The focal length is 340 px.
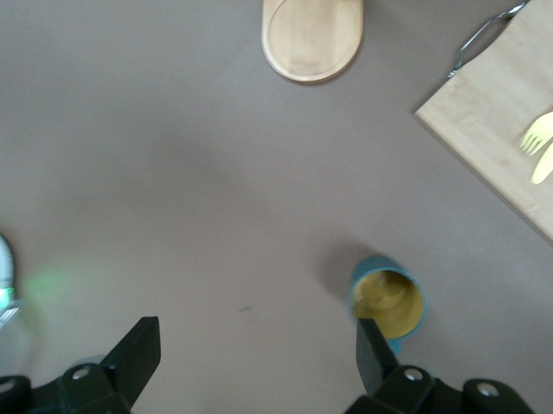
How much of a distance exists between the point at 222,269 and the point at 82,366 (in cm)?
39.7

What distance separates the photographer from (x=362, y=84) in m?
0.46

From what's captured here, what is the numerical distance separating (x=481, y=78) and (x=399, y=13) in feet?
0.46

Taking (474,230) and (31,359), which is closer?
(474,230)

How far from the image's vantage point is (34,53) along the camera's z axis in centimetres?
56.4

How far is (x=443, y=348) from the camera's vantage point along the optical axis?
1.449ft

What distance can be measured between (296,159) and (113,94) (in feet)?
1.04

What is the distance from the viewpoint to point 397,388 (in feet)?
0.33

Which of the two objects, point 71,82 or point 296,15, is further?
point 71,82

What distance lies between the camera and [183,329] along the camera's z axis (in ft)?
1.70

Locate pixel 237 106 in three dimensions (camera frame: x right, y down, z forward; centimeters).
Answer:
(-6.2, -15.4, 49.3)

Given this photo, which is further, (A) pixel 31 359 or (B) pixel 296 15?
(A) pixel 31 359

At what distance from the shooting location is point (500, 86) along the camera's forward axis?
40.7cm

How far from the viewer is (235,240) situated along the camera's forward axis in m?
0.50

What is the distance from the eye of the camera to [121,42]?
53.0cm

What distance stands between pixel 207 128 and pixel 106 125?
0.18 meters

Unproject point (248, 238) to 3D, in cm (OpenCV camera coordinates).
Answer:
(-4.5, 4.1, 49.3)

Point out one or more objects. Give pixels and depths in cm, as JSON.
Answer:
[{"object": "cup", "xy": [389, 297], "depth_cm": 45.0}]
